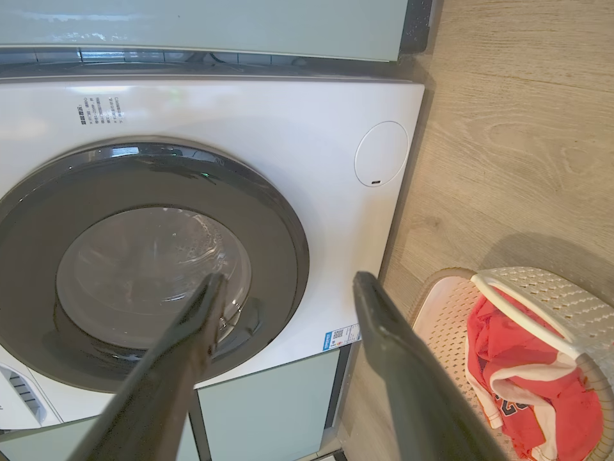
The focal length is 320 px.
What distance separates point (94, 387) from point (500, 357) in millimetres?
645

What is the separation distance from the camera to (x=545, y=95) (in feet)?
1.320

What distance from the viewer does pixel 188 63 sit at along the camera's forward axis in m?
0.405

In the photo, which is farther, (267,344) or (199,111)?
(267,344)

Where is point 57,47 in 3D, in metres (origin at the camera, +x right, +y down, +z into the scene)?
(-0.293, -0.216, 0.338)

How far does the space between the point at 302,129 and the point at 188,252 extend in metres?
0.283

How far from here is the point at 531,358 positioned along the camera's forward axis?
37.6 cm

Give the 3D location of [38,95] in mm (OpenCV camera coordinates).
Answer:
(-320, -161, 343)

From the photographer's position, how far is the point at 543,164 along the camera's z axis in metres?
0.415

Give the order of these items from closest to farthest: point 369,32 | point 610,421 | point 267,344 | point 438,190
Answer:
point 610,421
point 369,32
point 438,190
point 267,344

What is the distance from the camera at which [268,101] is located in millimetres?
447

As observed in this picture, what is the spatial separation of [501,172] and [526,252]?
0.386 ft

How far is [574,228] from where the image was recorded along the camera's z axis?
39.0cm

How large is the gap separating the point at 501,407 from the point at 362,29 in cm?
55.7

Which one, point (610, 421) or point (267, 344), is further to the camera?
point (267, 344)

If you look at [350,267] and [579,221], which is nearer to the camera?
[579,221]

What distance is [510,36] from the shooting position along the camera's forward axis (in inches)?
17.03

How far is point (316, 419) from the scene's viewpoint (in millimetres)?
951

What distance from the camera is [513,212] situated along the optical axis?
18.09 inches

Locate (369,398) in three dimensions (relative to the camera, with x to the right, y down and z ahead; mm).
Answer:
(179, 482, 916)

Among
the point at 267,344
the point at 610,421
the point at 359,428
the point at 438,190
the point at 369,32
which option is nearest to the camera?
the point at 610,421

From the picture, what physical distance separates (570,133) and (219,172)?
43.7 centimetres

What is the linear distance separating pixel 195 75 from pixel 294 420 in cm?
90.8
